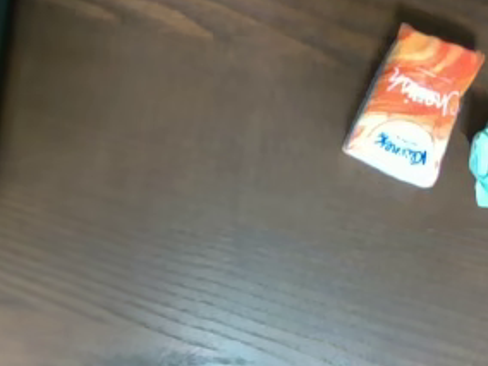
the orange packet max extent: 7.3 cm
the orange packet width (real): 4.5 cm
